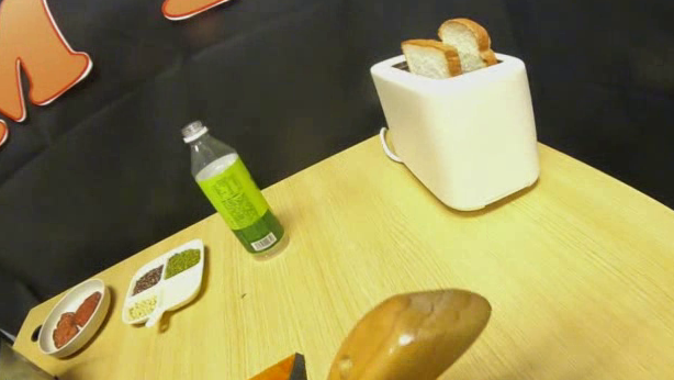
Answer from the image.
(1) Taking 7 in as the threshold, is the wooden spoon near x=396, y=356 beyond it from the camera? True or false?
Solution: False
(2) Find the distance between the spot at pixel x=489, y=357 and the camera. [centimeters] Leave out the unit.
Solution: 20.2
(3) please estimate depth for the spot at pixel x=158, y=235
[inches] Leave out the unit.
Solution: 24.7
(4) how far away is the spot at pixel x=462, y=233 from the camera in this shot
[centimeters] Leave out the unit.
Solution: 32.6
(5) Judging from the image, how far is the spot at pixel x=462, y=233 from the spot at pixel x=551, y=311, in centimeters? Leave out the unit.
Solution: 13.2
